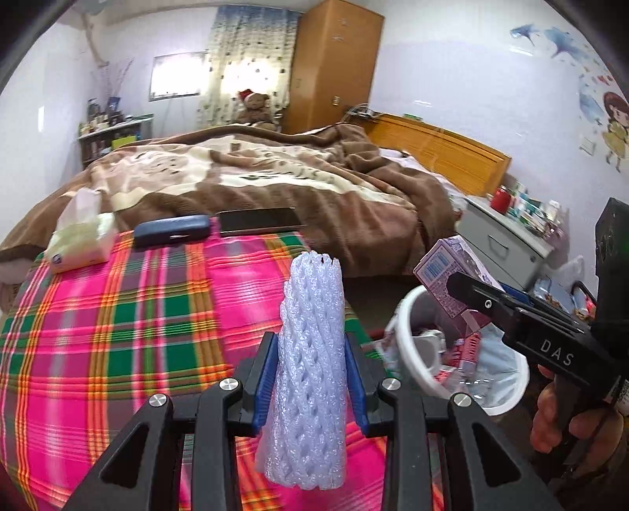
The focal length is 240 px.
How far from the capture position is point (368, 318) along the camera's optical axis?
801 millimetres

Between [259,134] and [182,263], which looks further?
[259,134]

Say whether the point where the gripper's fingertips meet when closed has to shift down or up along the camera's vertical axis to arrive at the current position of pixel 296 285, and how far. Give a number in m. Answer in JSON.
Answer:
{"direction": "up", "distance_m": 0.030}

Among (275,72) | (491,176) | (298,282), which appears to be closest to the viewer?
(298,282)

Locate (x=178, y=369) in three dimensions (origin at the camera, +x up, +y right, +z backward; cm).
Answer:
(-9.2, -13.1, -20.1)

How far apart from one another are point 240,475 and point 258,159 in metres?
1.019

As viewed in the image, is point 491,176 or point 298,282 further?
point 491,176

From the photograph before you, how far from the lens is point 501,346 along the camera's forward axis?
307 mm

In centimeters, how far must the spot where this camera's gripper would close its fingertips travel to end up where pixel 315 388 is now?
4.3

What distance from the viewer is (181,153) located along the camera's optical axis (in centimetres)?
98.8

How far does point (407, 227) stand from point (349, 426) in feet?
2.372

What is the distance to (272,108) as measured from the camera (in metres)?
2.044

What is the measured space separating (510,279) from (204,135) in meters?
1.730

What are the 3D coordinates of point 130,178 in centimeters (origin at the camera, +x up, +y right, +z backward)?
(38.0, -69.9, -68.4)

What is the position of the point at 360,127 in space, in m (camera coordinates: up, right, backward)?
(1.066, 0.350, -1.478)

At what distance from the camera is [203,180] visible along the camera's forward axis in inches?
27.69

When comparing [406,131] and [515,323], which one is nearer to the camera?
[515,323]

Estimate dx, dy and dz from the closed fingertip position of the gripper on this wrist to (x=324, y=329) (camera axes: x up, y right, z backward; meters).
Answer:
(0.010, 0.006, 0.021)

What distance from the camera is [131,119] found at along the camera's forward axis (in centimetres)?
148.6

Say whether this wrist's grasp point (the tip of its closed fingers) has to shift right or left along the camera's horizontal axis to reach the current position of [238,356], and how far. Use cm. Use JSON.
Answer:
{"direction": "left", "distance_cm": 7.3}

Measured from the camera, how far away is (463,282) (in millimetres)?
140

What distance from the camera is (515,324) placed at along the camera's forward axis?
87mm

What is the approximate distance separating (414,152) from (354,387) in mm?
1625

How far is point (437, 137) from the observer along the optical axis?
1145 mm

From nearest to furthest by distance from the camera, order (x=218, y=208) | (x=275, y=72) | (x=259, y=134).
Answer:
1. (x=218, y=208)
2. (x=259, y=134)
3. (x=275, y=72)

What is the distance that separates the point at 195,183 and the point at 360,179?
644mm

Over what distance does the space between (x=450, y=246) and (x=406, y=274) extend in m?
0.716
